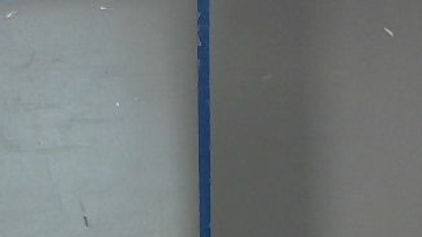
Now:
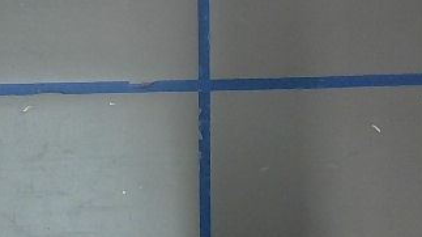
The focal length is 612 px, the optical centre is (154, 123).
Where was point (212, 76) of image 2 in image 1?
out of view
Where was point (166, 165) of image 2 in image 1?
[162, 74]
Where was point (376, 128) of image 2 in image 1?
[389, 32]
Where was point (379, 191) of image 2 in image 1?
[389, 100]
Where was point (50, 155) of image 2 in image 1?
[37, 64]
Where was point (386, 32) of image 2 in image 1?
out of view
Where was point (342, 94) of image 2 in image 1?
out of view
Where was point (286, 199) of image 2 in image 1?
[290, 109]
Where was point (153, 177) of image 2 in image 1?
[148, 87]
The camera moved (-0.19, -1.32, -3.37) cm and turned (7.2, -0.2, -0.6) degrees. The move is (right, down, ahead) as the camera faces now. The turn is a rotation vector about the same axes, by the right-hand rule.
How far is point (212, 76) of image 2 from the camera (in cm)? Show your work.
Match in image 1: out of view, so can't triangulate
Depth ≈ 52.2 cm
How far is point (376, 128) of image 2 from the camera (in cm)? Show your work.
Match in image 1: (389, 32)
Lens distortion: small
Without the rotation = (389, 32) rotated by (-7.2, 0.2, 0.6) degrees = (390, 112)
Shift in y = 112 − 128 = -16 px
Pixels from centre = 112 − 123 = -11 px
Depth = (focal length × move down − pixels from centre × move ahead) ÷ shift = (612 × (-1.32) − (-11) × (-3.37)) ÷ (-16) = (-807.84 − 37.07) ÷ (-16) = -844.91 ÷ (-16) = 52.8 cm
